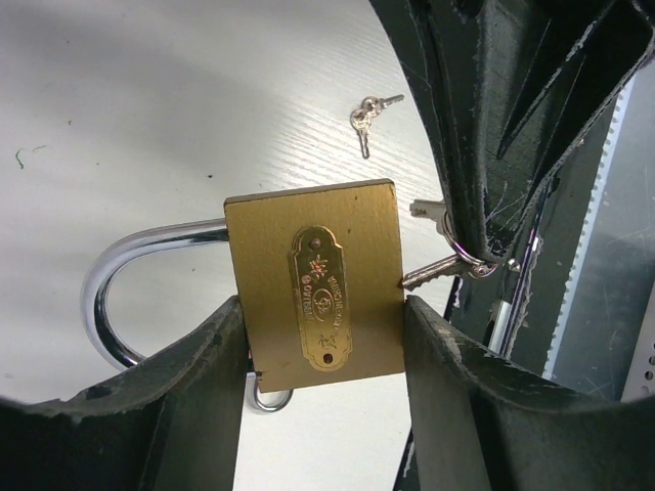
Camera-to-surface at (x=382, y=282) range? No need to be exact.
about 0.14 meters
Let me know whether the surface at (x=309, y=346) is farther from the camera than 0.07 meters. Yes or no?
yes
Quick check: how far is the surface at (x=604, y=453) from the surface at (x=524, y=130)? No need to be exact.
about 0.10 meters
